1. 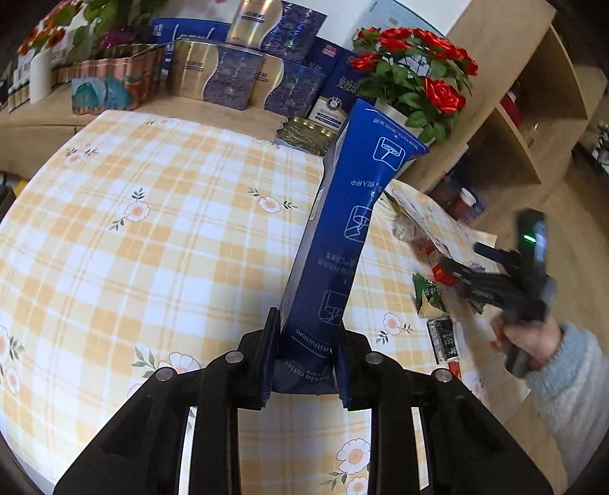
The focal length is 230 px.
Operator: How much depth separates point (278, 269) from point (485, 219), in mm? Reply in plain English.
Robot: 443 millimetres.
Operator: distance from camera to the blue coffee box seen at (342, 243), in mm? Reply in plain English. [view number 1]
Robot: It's 92 millimetres away.
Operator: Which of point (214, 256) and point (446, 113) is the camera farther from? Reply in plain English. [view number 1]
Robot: I think point (446, 113).
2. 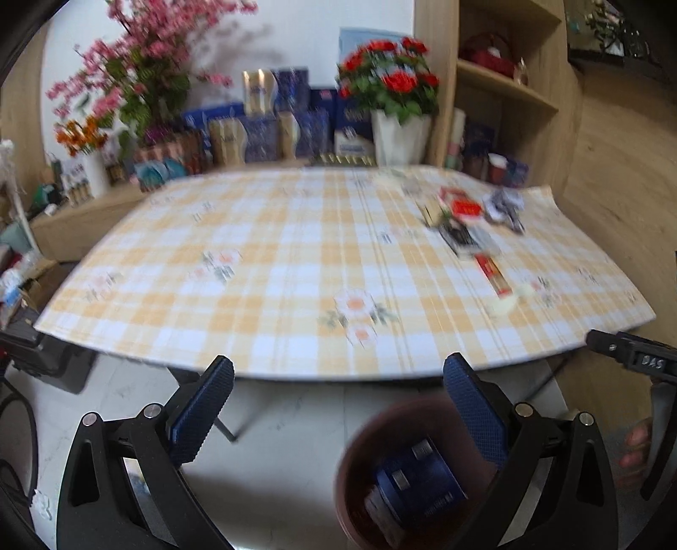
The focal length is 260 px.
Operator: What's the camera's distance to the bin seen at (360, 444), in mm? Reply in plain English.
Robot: Roughly 283 millimetres from the viewpoint.
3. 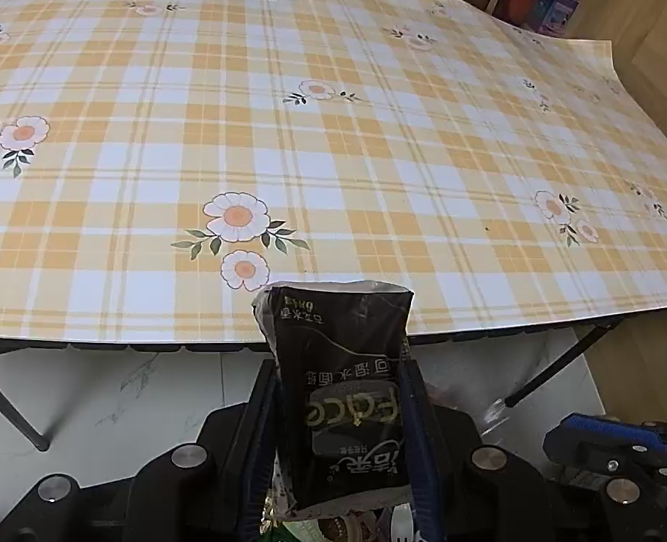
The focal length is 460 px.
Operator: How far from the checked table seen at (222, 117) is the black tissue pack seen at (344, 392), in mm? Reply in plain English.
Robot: roughly 261 millimetres
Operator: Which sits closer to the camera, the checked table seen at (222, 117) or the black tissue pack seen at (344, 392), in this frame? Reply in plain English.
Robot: Looks like the black tissue pack.
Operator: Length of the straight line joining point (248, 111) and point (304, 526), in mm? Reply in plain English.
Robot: roughly 360 millimetres
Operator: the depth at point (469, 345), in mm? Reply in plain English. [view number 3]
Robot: 877 millimetres or so.
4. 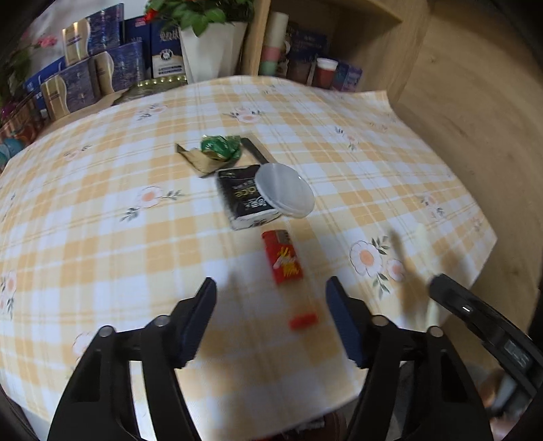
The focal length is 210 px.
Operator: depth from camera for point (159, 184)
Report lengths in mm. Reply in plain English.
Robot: It's 201 millimetres away.
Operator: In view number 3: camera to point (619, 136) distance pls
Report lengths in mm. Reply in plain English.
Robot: It's 533 millimetres away.
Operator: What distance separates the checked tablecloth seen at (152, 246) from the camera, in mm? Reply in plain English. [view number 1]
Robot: It's roughly 197 millimetres from the lens.
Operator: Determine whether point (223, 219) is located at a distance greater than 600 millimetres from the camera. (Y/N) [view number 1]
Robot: N
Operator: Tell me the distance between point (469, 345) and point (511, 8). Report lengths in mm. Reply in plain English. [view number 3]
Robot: Roughly 664 millimetres in a straight line.
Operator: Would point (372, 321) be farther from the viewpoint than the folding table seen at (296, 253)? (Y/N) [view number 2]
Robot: N
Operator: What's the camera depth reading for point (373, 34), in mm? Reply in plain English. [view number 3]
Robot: It's about 476 millimetres away.
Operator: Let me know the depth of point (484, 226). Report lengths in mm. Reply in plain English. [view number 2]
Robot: Estimated at 420 millimetres.
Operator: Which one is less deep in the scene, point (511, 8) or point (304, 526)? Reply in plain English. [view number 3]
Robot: It's point (304, 526).
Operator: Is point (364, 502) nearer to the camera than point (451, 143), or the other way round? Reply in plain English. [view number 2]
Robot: Point (364, 502) is the nearer one.
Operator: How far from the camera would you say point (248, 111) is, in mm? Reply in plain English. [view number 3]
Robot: About 327 millimetres.
